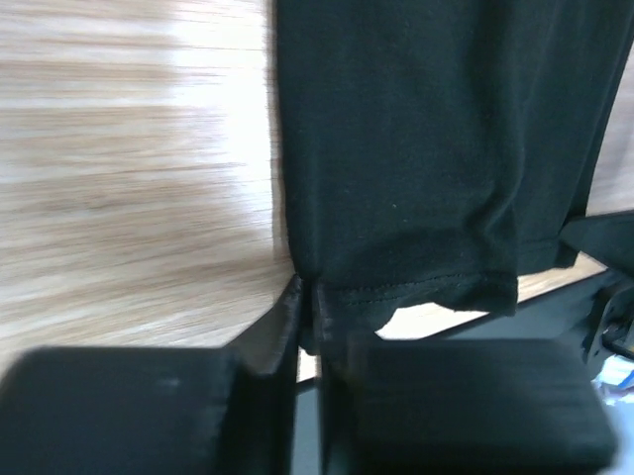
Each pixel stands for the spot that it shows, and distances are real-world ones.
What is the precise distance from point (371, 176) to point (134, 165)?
0.08 metres

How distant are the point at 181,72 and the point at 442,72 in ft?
0.31

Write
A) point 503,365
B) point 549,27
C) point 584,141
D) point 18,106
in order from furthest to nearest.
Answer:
point 584,141, point 549,27, point 18,106, point 503,365

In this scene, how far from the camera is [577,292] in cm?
26.7

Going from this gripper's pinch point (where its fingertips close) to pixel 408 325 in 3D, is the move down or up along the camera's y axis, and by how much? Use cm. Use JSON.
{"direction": "down", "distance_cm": 2.3}

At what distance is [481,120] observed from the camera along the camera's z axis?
0.532 ft

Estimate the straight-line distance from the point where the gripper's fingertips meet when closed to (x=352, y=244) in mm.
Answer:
23

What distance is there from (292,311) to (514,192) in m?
0.13

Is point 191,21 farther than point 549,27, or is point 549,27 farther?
point 549,27

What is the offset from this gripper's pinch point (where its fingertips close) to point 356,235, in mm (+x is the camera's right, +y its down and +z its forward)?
(18, -20, 2)

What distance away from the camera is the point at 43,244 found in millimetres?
105

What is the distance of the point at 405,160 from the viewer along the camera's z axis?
5.95 inches

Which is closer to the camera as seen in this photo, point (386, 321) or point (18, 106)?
point (18, 106)

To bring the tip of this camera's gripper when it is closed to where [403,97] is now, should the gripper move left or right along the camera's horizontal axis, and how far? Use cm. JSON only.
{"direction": "right", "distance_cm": 3.5}

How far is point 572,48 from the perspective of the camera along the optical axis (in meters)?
0.18

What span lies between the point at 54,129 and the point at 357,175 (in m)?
0.09

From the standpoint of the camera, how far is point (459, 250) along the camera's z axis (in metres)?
0.18

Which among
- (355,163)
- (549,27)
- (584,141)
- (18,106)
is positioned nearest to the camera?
(18,106)

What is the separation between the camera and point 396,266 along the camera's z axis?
6.45 inches

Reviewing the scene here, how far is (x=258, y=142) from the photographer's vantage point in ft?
0.41

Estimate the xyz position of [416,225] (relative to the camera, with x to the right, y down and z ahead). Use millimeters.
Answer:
(42, -6, 164)

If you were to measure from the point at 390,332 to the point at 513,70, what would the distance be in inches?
4.91

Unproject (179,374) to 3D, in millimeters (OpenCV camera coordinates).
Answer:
(-12, 11, 32)

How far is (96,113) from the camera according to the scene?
10.1 cm

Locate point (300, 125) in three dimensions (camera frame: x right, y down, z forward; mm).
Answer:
(-6, -37, 127)

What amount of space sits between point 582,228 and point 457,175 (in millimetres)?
101

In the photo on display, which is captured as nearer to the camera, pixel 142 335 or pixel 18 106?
pixel 18 106
